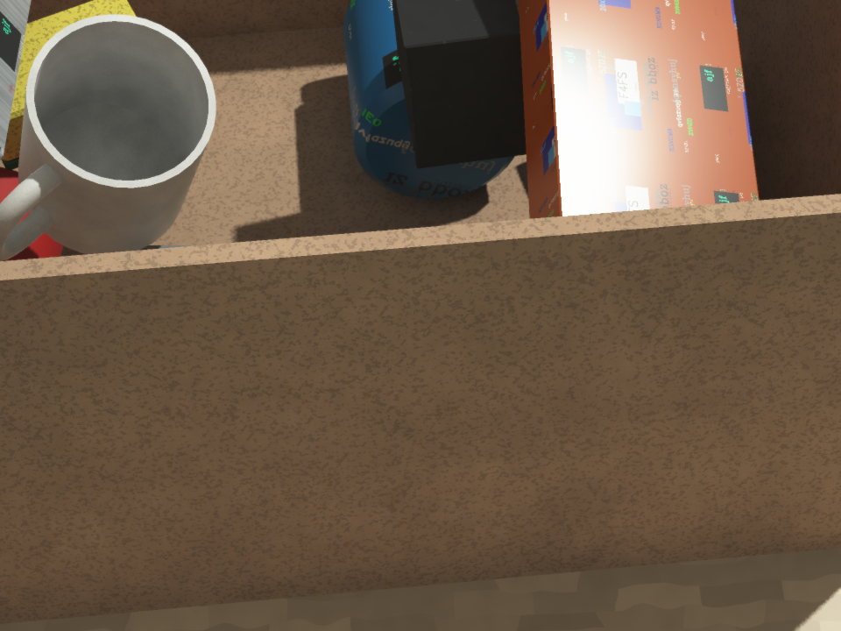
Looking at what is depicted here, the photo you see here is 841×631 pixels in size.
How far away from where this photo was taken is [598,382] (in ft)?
1.862

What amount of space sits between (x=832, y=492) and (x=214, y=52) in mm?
464

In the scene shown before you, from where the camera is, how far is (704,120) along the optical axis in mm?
607

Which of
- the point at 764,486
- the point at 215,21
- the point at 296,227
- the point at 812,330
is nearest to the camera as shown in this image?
the point at 812,330

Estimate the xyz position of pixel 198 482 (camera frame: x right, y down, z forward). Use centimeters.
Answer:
(-8.8, 6.6, 59.3)

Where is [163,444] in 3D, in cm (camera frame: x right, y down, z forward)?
(-9.8, 4.9, 57.2)

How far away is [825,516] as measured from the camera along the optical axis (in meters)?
0.656

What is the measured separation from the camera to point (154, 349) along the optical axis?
0.529 metres

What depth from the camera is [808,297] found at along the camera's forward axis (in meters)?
0.541

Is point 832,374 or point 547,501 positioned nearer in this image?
point 832,374

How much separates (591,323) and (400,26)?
0.633 ft

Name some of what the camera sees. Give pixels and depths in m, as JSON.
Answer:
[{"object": "mug", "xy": [109, 128], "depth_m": 0.677}]

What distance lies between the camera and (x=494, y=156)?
0.699 metres

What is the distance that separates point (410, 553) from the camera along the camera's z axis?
647 millimetres

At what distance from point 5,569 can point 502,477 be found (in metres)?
0.211

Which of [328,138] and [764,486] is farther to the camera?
[328,138]

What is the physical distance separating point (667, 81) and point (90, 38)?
236 millimetres

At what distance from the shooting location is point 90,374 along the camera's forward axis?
537mm
